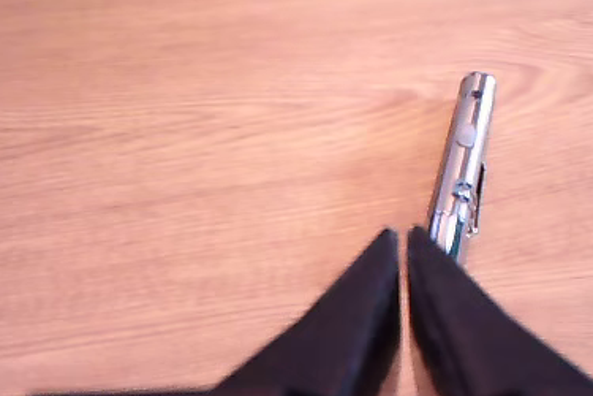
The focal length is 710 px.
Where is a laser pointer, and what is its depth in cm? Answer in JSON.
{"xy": [462, 170], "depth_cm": 28.7}
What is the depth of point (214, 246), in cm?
27.7
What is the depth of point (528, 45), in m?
0.37
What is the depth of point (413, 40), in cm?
37.9
